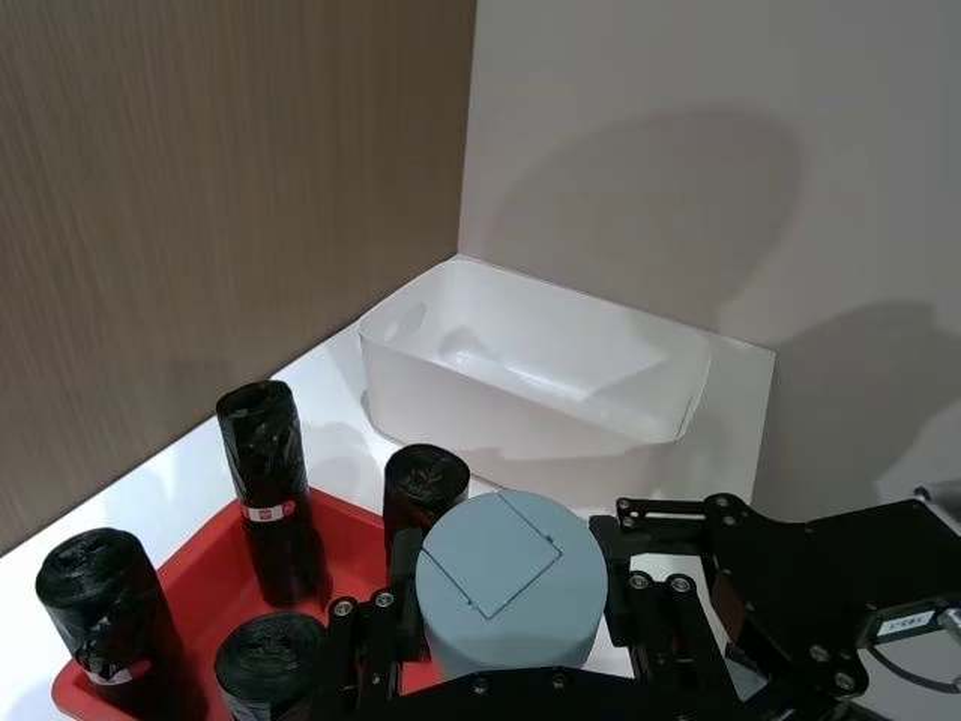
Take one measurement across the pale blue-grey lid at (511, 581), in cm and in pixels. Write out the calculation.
Actual size ≈ 5.3 cm
Edges: (417, 590), (605, 573)
Size in the image = √((605 - 417)² + (590 - 573)²) = 189 px
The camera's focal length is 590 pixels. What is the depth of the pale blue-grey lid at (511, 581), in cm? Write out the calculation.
Depth = focal length · actual size / size in the image = 590 · 5.3 / 189 = 16.5 cm
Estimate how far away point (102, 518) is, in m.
0.465
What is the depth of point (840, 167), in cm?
62.7
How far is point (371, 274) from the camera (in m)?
0.730
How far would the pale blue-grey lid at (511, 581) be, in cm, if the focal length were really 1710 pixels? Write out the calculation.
Depth = focal length · actual size / size in the image = 1710 · 5.3 / 189 = 48.0 cm
